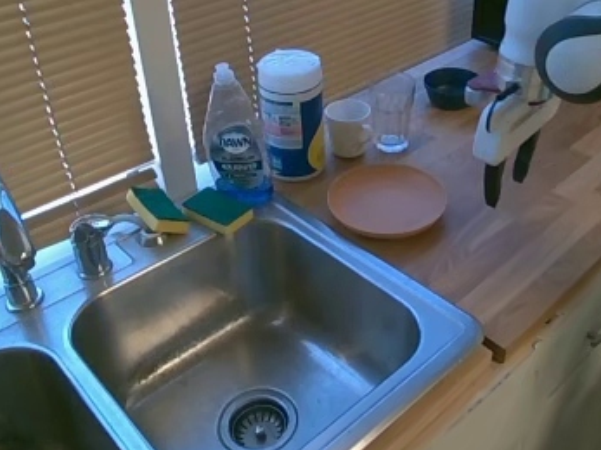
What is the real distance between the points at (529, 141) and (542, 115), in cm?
5.1
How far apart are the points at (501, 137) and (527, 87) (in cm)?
7.4
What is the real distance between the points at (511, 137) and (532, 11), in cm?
17.1
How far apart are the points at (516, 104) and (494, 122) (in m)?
0.042
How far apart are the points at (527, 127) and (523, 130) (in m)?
0.010
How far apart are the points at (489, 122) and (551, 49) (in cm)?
14.5
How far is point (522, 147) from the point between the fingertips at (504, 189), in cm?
6.7
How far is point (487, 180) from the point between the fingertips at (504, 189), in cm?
6.8
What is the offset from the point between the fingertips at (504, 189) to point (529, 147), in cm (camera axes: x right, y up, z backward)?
3.4, 6.2, 0.7
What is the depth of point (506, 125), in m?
0.888
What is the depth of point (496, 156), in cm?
90.0
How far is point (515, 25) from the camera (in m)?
0.870
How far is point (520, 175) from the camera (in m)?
1.051
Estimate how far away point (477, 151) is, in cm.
90.9
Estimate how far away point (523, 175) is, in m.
1.047
